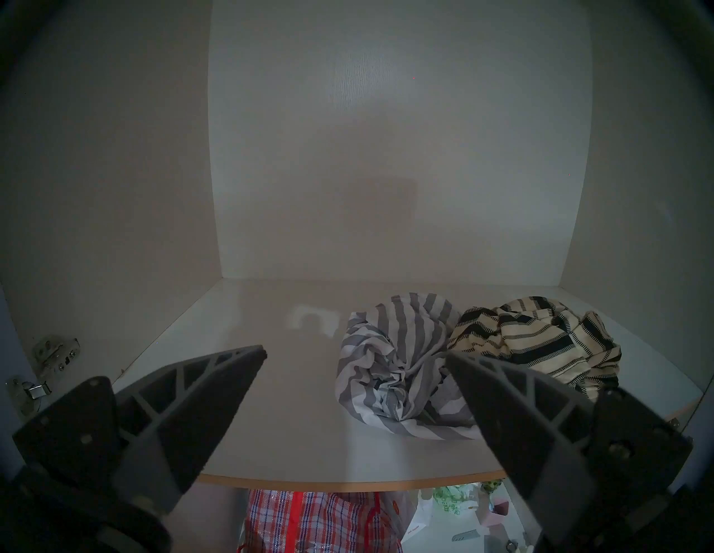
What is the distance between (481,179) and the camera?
64.2cm

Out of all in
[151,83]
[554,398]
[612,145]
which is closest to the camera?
[554,398]

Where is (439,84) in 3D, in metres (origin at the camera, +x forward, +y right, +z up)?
(0.562, 0.191, 0.429)

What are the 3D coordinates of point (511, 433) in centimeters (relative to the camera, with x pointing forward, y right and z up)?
(6.8, 4.3, -4.4)

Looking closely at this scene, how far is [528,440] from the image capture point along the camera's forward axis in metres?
0.061

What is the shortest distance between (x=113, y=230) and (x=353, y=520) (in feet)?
2.829

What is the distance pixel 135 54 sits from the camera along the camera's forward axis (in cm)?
28.9

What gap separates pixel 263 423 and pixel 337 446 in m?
0.088

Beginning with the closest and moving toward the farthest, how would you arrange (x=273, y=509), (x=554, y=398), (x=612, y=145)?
(x=554, y=398)
(x=612, y=145)
(x=273, y=509)

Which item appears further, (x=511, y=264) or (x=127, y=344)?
(x=511, y=264)

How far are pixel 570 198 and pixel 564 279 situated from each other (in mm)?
235

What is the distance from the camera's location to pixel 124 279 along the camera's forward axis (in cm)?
34.3

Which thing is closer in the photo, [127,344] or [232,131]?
[127,344]

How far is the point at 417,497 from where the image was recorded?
651mm

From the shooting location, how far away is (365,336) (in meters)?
0.352

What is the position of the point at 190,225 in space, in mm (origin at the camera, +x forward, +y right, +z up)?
(524, -335, 101)

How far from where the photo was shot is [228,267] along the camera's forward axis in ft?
2.253

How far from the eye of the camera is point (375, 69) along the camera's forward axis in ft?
1.792

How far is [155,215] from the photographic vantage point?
410 millimetres

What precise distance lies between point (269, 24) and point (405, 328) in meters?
0.683

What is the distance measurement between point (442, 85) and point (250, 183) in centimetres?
49.5

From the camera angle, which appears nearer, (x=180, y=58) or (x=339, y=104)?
(x=180, y=58)

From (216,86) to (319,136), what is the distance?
0.261m
